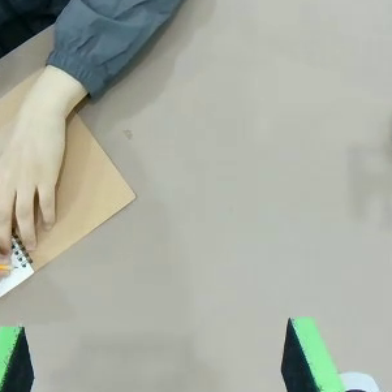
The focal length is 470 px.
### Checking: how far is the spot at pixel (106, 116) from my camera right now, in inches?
About 20.4 in from the camera.

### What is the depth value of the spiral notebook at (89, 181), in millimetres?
The depth is 500 mm.

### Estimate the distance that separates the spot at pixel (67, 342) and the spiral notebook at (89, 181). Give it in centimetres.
I get 17.5 cm.

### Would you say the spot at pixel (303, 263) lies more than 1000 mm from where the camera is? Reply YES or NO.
NO

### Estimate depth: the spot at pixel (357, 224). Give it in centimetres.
It's roughly 47.4 cm from the lens.

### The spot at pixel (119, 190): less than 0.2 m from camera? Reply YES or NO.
NO

